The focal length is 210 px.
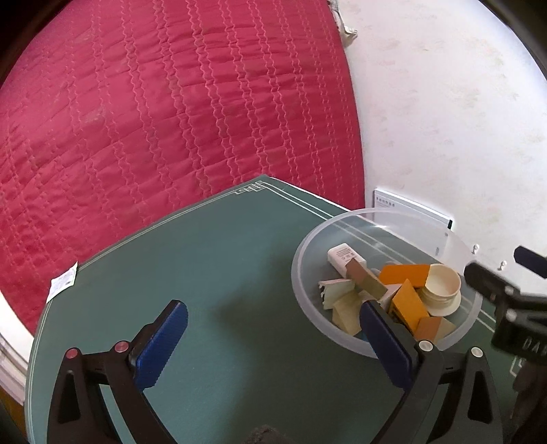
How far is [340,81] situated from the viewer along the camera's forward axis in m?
0.623

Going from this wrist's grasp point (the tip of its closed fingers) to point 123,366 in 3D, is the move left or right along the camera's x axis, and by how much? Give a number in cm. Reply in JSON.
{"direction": "left", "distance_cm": 5.4}

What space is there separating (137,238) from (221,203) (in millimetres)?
235

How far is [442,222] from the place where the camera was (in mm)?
618

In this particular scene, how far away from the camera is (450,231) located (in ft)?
0.688

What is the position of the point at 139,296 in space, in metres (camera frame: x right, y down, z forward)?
(-0.218, 0.091, 0.278)

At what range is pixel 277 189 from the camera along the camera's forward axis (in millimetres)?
499

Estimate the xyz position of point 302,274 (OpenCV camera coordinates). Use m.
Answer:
(0.029, 0.035, 0.218)

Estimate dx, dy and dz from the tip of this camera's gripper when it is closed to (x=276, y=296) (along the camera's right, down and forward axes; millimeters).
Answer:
(1, 31, 109)

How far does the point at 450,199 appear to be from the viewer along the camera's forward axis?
0.562 metres

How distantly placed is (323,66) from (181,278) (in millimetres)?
812

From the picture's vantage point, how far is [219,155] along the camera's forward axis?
563 millimetres

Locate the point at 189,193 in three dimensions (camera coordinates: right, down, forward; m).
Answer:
(-0.248, -0.136, 0.562)

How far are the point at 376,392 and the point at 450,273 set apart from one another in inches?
5.82

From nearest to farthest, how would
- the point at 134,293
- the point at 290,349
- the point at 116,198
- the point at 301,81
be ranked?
the point at 290,349
the point at 134,293
the point at 116,198
the point at 301,81

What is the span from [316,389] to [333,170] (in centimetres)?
77.1

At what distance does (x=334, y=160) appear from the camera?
0.758m

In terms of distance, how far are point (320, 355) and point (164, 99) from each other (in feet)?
2.092

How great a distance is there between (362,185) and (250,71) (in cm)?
68.9

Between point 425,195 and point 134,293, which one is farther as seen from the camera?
point 425,195

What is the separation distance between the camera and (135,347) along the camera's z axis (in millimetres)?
63

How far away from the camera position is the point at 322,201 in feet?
1.344

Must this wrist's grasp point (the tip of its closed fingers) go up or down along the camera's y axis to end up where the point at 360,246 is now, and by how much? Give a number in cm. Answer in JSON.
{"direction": "up", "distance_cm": 2.6}

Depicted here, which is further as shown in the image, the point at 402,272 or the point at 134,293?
the point at 134,293

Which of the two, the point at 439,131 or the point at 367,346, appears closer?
the point at 367,346

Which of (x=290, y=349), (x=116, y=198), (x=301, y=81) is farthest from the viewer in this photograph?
(x=301, y=81)

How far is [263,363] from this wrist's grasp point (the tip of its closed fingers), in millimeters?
92
